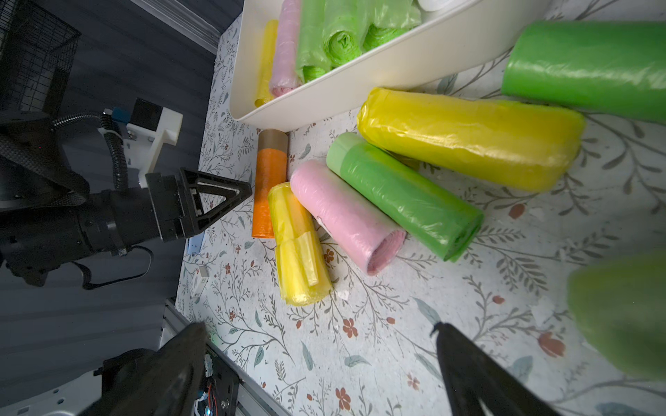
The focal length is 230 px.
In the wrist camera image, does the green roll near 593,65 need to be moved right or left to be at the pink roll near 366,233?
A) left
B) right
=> A) left
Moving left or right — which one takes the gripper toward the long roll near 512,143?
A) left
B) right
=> B) right
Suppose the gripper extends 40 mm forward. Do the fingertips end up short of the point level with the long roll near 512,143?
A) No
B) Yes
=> B) Yes
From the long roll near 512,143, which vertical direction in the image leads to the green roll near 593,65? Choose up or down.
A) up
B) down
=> A) up
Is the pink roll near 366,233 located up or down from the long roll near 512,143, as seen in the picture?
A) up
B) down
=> B) down
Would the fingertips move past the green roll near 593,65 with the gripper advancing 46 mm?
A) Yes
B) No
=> B) No
